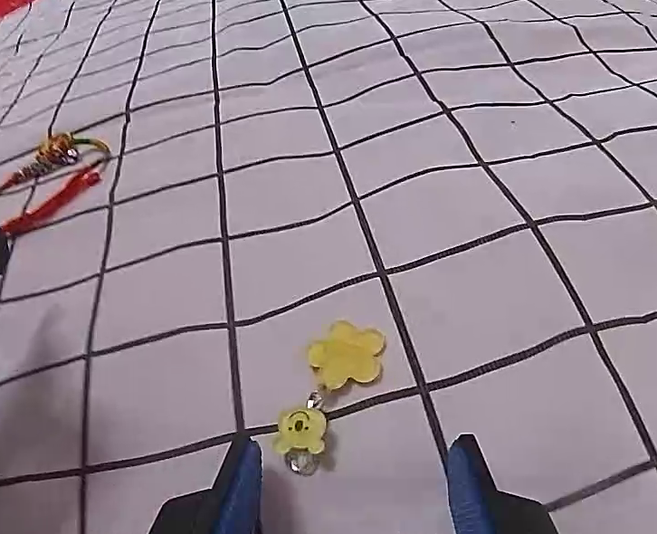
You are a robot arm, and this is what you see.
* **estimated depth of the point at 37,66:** 35.9 cm
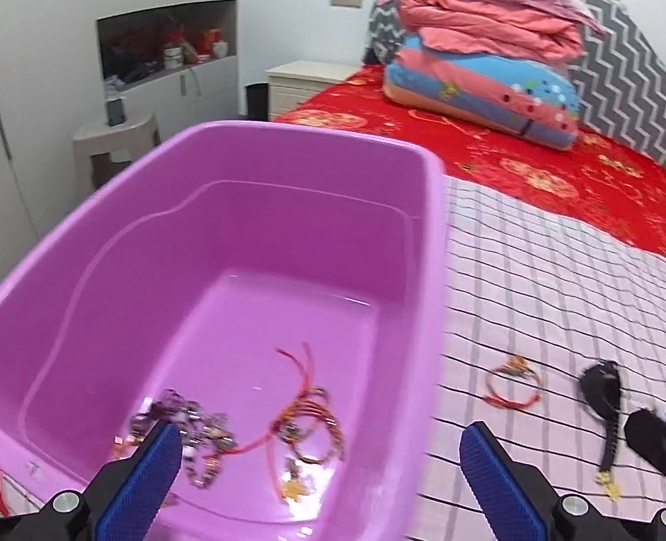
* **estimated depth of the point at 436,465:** 29.4 cm
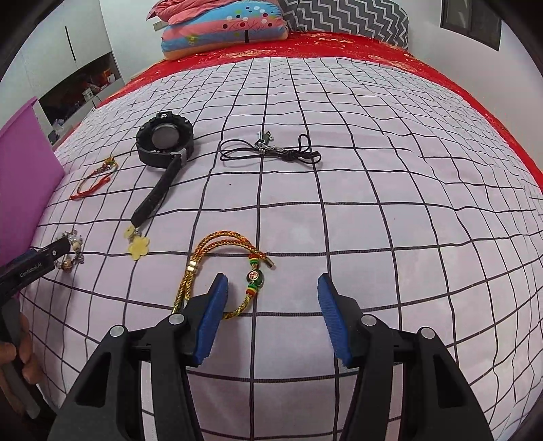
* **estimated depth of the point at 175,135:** 19.1 cm
